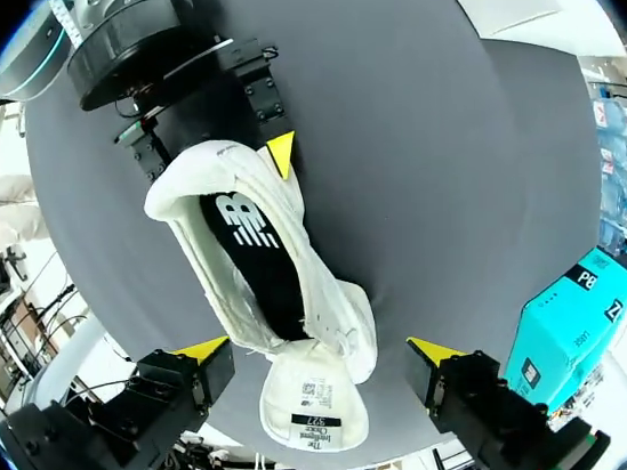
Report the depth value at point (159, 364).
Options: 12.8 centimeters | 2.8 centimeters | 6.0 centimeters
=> 6.0 centimeters
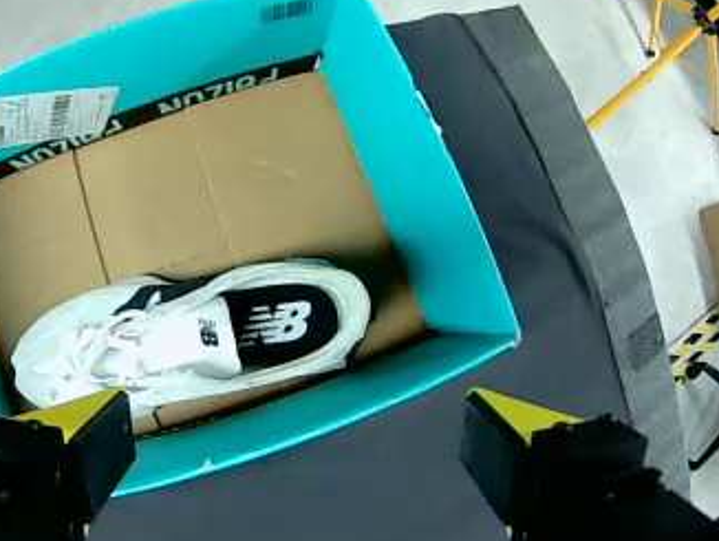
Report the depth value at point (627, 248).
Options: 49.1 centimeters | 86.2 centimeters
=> 49.1 centimeters
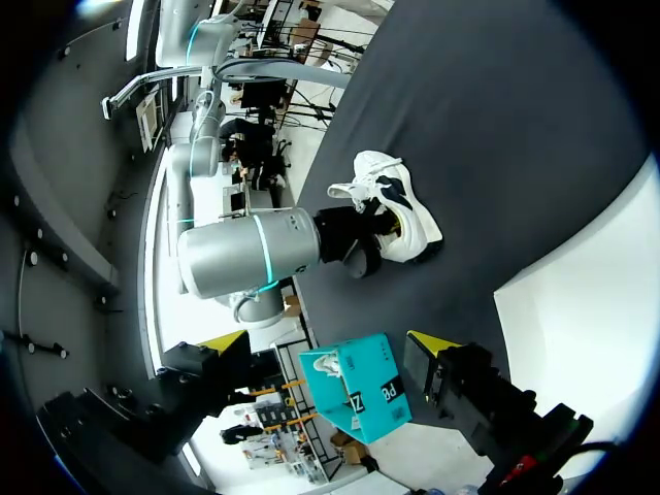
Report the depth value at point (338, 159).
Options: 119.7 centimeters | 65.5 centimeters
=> 65.5 centimeters
